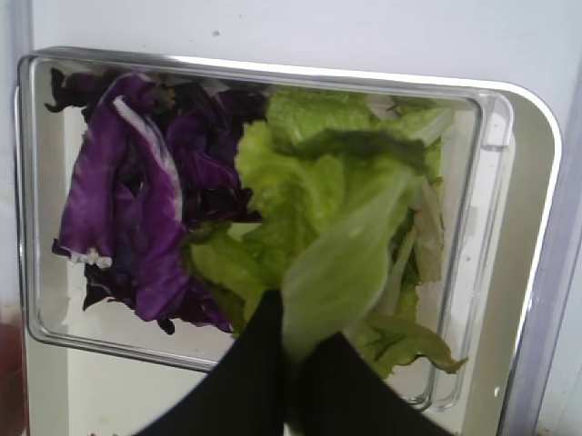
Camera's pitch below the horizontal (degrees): 74
